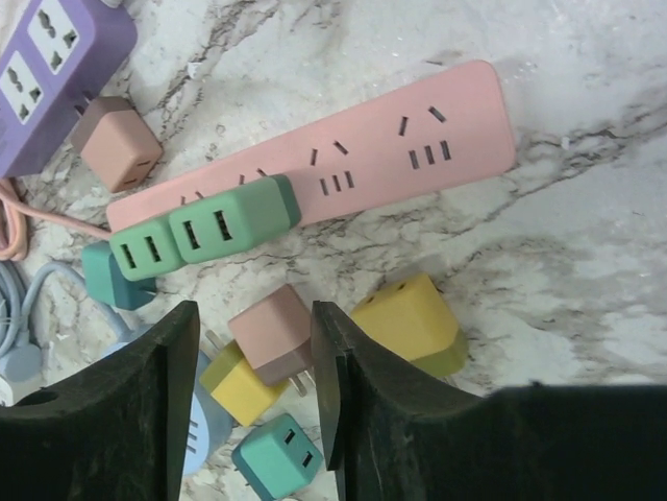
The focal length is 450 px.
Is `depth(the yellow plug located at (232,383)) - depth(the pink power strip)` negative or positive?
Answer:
Positive.
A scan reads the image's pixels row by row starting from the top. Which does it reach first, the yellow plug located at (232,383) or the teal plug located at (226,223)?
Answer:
The teal plug.
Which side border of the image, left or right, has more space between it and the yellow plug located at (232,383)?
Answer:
Right.
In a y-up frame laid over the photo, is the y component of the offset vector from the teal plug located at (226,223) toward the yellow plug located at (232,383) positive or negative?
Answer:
Negative.
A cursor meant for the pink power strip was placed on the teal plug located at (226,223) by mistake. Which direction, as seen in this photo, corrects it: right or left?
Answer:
Right.
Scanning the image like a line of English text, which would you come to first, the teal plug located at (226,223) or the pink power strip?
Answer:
The teal plug.
